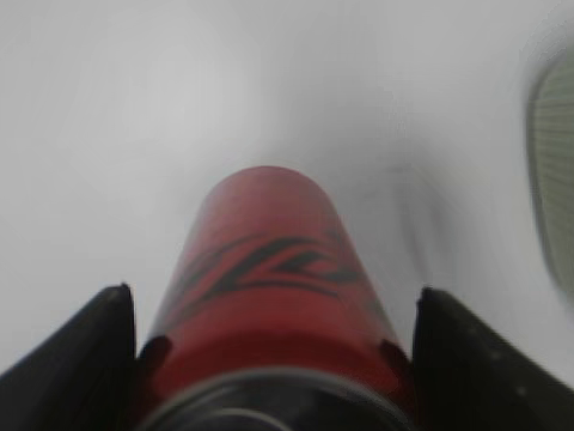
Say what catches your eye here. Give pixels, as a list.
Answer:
- cola [267, 267]

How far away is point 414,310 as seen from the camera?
12.07 inches

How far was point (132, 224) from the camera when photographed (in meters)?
0.293

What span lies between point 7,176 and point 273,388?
24.8 centimetres

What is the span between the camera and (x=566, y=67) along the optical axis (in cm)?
26.8

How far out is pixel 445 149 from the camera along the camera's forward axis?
0.959ft

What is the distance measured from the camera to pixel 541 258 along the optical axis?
0.304 m

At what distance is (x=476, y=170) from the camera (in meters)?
0.295

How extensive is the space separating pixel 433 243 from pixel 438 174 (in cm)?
3.5

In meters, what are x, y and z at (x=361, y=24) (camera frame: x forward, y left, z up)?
(0.279, -0.036, 0.092)

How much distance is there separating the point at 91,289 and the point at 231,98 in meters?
0.119

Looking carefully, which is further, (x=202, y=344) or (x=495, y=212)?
(x=495, y=212)

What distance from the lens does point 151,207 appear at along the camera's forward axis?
29.2 cm

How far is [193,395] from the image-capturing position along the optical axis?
82mm

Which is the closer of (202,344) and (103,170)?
(202,344)

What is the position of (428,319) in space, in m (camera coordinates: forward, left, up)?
(0.111, -0.026, -0.019)

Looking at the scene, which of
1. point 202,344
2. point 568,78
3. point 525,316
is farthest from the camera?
point 525,316

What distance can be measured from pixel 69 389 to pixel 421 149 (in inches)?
9.27
